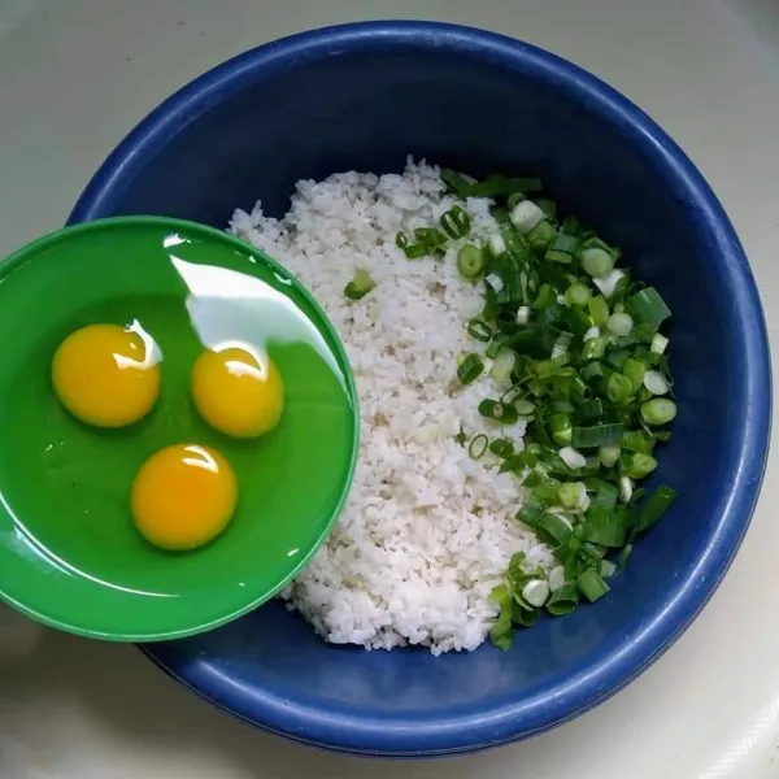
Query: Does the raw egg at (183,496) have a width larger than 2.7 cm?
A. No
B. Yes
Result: B
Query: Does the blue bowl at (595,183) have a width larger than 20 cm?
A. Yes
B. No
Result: A
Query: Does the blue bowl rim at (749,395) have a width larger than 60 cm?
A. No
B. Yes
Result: A
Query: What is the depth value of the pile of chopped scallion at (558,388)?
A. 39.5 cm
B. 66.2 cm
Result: B
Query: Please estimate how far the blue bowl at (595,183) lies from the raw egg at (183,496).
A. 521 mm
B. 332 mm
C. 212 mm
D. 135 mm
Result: C
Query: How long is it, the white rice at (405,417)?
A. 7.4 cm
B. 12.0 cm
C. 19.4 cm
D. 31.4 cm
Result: C
